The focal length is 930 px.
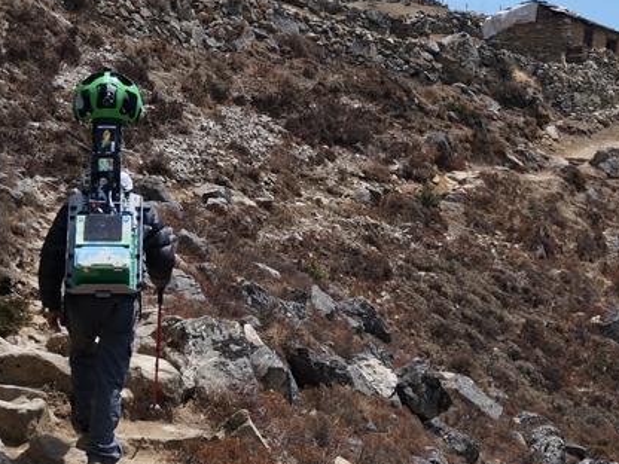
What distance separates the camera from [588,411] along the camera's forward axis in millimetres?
17230

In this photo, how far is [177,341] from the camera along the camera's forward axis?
9.14 metres

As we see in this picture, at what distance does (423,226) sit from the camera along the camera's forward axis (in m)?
22.7

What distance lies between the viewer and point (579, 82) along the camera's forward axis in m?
38.4

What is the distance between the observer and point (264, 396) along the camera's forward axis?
349 inches

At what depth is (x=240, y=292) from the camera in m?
12.7

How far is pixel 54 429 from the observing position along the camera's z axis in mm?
6849

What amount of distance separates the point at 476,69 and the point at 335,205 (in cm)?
1530

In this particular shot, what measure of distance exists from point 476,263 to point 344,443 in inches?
548

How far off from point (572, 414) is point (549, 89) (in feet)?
74.7

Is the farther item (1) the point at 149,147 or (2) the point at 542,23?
(2) the point at 542,23

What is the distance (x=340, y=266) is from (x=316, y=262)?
1.99ft

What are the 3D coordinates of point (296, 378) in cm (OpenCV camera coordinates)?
(-15, 172, 1090)

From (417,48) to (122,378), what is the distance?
2852 cm

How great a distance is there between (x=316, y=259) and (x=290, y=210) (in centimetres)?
229

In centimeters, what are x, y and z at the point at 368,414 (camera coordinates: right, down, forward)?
(69, 213, 1085)

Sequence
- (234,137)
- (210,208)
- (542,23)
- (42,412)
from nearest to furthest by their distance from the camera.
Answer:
(42,412) < (210,208) < (234,137) < (542,23)

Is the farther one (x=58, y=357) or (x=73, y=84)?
(x=73, y=84)

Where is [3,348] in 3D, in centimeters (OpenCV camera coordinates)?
(-249, 95, 757)

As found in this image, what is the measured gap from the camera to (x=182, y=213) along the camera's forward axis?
1671 cm

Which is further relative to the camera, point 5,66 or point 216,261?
point 5,66

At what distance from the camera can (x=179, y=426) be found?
7.64 meters

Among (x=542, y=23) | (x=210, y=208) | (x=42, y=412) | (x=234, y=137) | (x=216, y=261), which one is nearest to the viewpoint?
(x=42, y=412)
